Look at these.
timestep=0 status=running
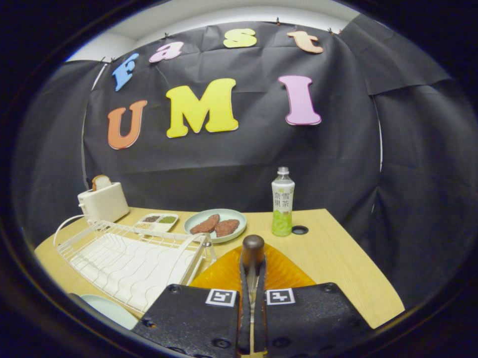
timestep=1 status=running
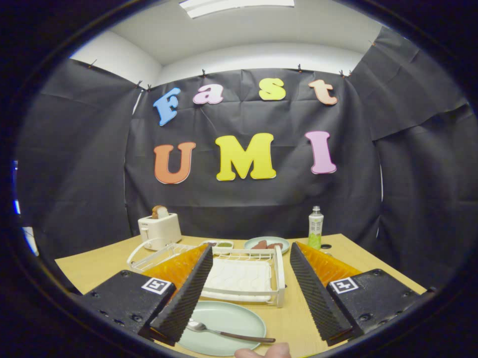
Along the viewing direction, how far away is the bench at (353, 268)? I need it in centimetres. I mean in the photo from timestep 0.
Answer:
21.6cm
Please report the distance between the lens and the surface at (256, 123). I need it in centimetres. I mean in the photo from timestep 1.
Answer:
97.4cm
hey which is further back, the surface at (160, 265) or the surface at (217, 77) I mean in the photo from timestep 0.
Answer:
the surface at (217, 77)
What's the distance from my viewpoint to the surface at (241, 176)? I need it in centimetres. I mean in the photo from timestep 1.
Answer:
94.5cm
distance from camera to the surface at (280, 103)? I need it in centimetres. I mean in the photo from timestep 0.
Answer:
64.0cm
